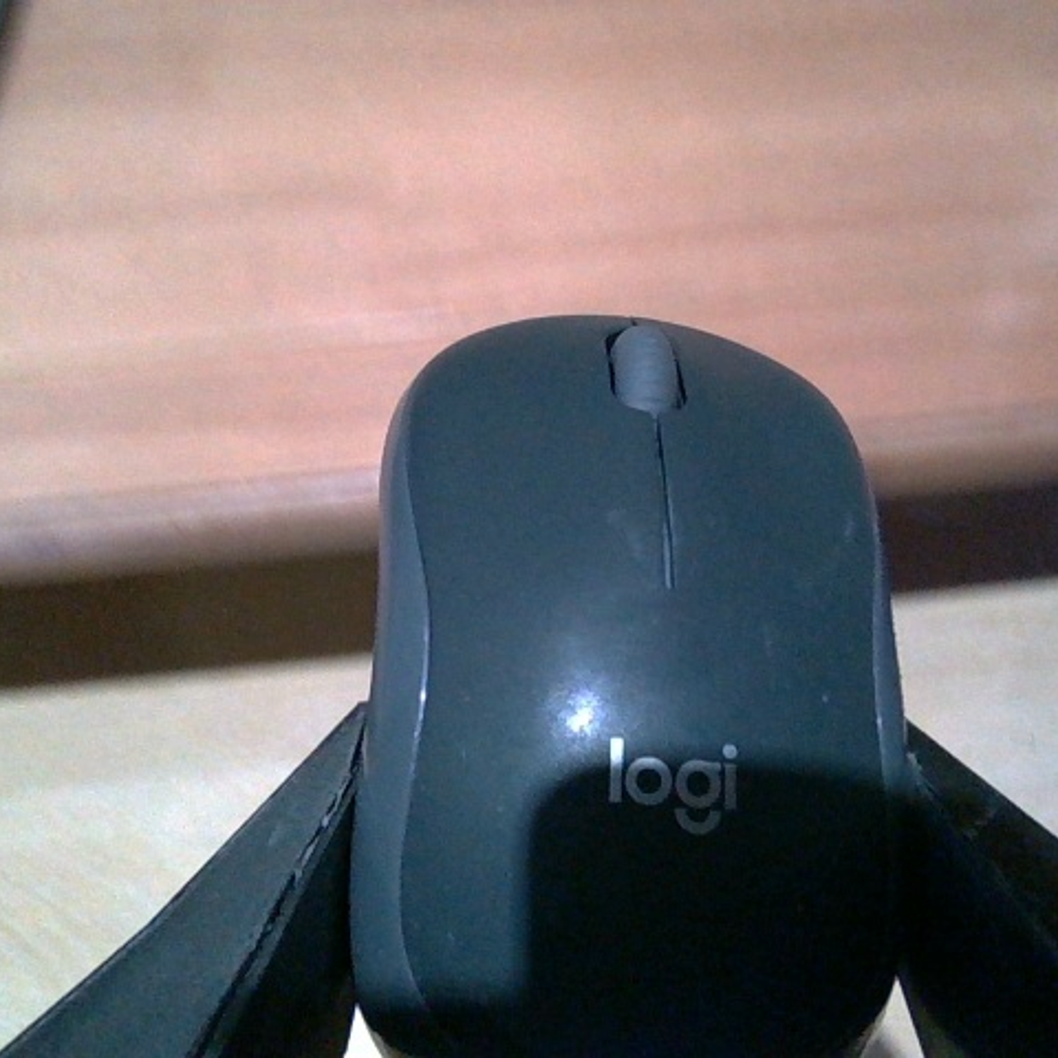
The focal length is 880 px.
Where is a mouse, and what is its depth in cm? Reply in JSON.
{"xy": [635, 759], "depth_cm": 7.7}
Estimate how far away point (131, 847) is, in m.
0.233
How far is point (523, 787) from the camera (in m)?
0.076
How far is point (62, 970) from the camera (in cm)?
21.8
